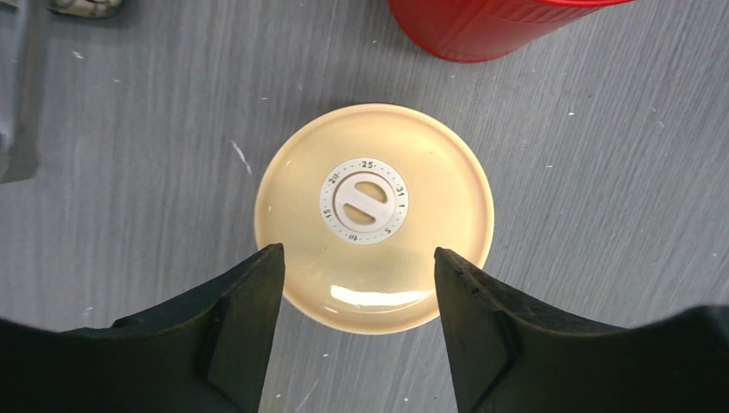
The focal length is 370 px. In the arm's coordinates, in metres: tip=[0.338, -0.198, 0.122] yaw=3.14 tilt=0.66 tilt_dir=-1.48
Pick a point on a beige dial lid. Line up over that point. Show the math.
Beige dial lid: pixel (376, 191)
Spot straight below the gripper: (364, 229)
Offset right in the picture ~ 0.006 m
Offset up in the picture ~ 0.019 m
Picture right, in the arm's axes = (cos(yaw), sin(yaw)) = (cos(3.14), sin(3.14)) = (-1.000, 0.002)
Picture up, in the arm's axes = (-sin(yaw), cos(yaw)) = (-0.002, -1.000)
Move = offset right * picture right + offset up * picture up = 0.006 * (-1.000, 0.002) + 0.019 * (-0.002, -1.000) = (-0.006, -0.019) m
Goal = tip + move = (0.338, -0.198) + (-0.006, -0.019) = (0.332, -0.217) m
Distance to move = sqrt((-0.006)**2 + (-0.019)**2) = 0.01992 m
Lined up before the move (within 0.02 m)? 0.01992 < 0.02, so yes
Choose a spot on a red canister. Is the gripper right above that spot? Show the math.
Red canister: pixel (467, 30)
Spot straight below the gripper: (364, 229)
Offset right in the picture ~ 0.044 m
Offset up in the picture ~ 0.088 m
Picture right, in the arm's axes = (cos(yaw), sin(yaw)) = (cos(3.14), sin(3.14)) = (-1.000, 0.002)
Picture up, in the arm's axes = (-sin(yaw), cos(yaw)) = (-0.002, -1.000)
Move = offset right * picture right + offset up * picture up = 0.044 * (-1.000, 0.002) + 0.088 * (-0.002, -1.000) = (-0.044, -0.088) m
Goal = tip + move = (0.338, -0.198) + (-0.044, -0.088) = (0.294, -0.286) m
Distance to move = sqrt((-0.044)**2 + (-0.088)**2) = 0.098 m
Lined up (within 0.02 m)? 0.098 >= 0.02, so no
